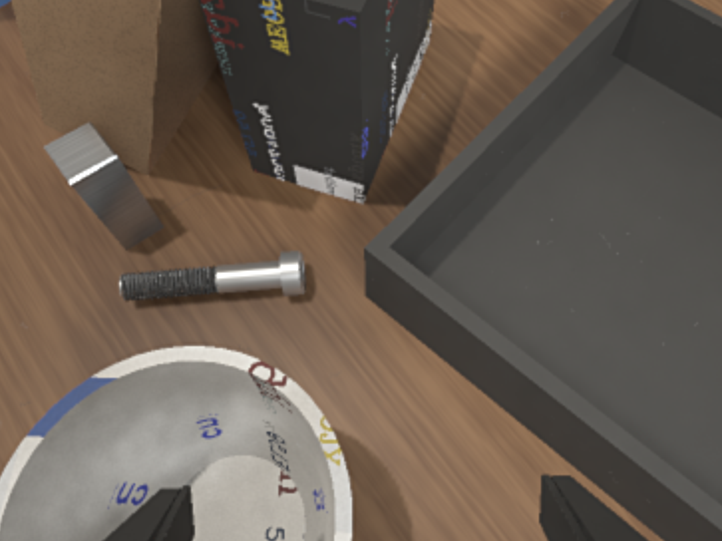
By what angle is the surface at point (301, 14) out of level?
90°.
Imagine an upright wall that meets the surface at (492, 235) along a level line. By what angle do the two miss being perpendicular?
0°.
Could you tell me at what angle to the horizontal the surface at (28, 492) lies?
88°.
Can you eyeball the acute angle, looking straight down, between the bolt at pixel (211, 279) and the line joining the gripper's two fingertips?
4°.
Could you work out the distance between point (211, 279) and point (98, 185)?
54mm.
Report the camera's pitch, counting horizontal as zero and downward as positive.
65°.
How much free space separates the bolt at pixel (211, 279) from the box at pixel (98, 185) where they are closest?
17mm.
